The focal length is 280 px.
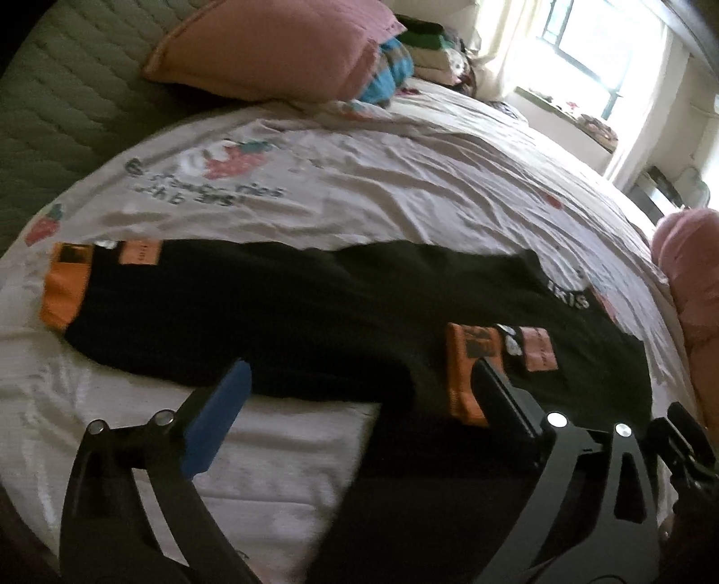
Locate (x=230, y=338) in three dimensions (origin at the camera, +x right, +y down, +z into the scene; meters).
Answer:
(-0.087, 0.035, 0.172)

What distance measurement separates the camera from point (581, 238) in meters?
0.405

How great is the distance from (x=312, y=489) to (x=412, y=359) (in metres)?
0.109

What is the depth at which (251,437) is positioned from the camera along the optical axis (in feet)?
0.450

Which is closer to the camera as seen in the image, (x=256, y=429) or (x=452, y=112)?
(x=256, y=429)

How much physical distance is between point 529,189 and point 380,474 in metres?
0.550

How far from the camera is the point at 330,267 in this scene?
0.228m

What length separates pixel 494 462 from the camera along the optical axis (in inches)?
5.80

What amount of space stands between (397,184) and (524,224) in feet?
0.693

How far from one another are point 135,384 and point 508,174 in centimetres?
63.2

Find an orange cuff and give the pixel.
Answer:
[62,287]

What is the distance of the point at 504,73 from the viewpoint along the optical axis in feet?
4.912

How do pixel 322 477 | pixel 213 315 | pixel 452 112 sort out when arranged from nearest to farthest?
pixel 322 477 → pixel 213 315 → pixel 452 112

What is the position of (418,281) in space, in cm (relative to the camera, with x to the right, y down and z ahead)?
(5.3, -0.4, 24.0)

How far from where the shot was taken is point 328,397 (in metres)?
0.167

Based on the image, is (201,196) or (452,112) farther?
(452,112)

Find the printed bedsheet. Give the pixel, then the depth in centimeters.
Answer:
(359,179), 32.5 centimeters

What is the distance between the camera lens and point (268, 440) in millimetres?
139

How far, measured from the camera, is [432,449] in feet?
0.486
